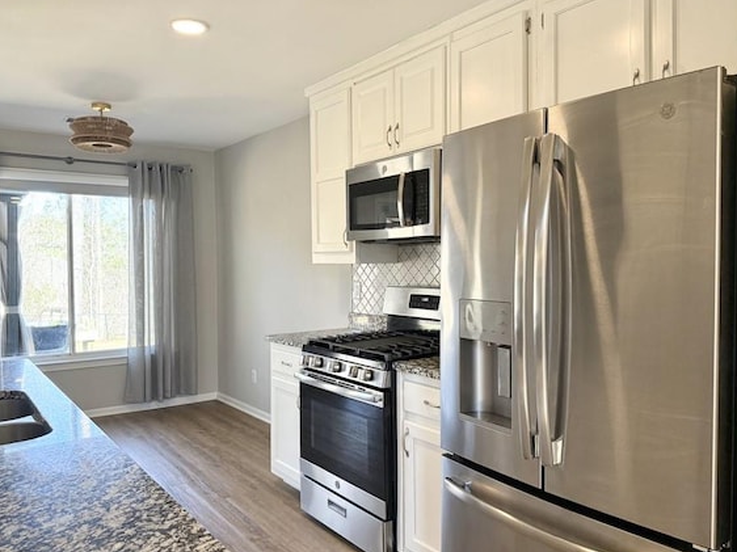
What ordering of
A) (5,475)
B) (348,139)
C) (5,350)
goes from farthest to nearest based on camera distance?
(5,350)
(348,139)
(5,475)

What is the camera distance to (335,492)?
288cm

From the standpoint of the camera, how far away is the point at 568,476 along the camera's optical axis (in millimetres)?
1596

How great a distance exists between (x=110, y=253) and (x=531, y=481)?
4.78 metres

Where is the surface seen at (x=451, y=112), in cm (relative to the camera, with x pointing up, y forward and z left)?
(71, 260, -36)

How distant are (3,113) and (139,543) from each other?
14.3 ft

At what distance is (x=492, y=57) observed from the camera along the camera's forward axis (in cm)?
240

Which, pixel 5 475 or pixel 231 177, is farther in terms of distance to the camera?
pixel 231 177

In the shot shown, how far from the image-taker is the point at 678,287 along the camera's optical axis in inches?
53.6

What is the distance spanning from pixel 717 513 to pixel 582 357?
1.48ft

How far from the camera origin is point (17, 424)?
1936mm

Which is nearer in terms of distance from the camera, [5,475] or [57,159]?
[5,475]

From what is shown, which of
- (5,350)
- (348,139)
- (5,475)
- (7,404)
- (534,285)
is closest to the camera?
(5,475)

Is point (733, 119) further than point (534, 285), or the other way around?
point (534, 285)

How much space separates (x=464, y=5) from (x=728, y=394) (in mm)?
1830

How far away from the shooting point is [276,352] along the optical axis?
11.4 ft

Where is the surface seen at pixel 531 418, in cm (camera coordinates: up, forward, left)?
(-39, 162, -45)

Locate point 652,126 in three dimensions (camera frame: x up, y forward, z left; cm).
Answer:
(35, 141, -67)

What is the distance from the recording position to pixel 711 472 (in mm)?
1322

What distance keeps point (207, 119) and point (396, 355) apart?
111 inches

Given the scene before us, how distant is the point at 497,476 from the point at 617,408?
53 cm

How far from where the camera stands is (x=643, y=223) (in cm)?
142

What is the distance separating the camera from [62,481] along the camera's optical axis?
1234mm
